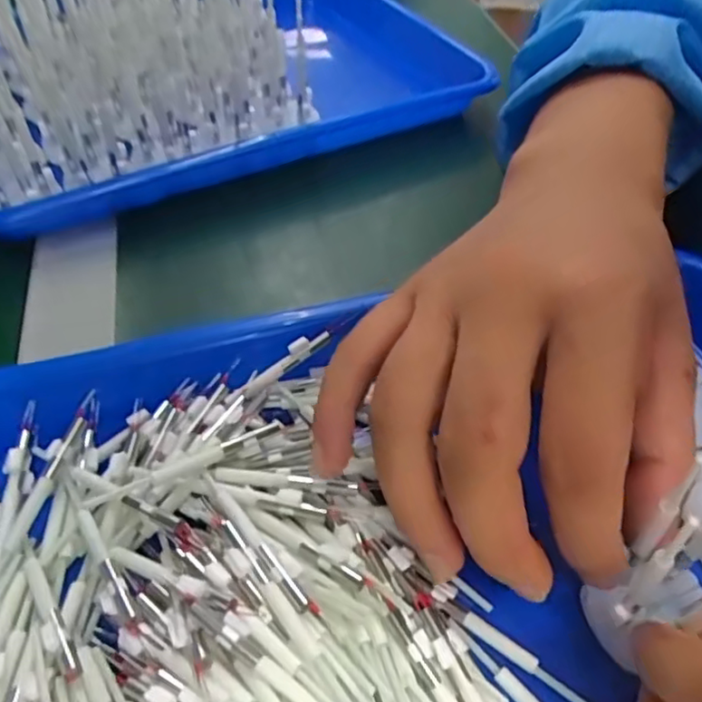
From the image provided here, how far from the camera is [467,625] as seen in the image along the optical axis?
0.196m

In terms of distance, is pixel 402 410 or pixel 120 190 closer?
pixel 402 410

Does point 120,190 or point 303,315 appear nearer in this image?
point 303,315

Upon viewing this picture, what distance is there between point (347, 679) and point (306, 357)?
11.9cm

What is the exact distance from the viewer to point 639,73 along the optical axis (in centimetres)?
26.6

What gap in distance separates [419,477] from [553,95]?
0.645 feet

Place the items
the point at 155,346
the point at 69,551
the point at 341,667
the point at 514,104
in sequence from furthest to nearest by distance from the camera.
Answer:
1. the point at 514,104
2. the point at 155,346
3. the point at 69,551
4. the point at 341,667

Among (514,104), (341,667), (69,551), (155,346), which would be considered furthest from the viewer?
(514,104)

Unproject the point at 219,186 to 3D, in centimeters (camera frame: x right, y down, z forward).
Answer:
(-7.5, -9.4, 36.7)

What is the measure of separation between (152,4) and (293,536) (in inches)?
13.96

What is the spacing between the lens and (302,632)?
0.173 m

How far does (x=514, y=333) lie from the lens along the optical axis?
177 mm

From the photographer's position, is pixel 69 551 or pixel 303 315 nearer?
pixel 69 551

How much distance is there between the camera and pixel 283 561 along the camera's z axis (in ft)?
0.603

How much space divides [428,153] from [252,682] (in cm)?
33.3

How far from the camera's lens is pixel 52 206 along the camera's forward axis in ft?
1.008

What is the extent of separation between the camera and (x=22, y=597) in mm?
195

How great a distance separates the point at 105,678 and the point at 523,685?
11.9 cm

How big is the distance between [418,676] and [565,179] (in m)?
0.174

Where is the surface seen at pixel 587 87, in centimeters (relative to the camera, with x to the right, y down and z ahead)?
(10.1, -11.3, 27.3)

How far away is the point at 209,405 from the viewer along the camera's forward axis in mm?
237

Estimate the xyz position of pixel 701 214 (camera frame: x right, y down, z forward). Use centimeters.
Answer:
(17.0, -6.6, 30.6)

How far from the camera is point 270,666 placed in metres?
0.166
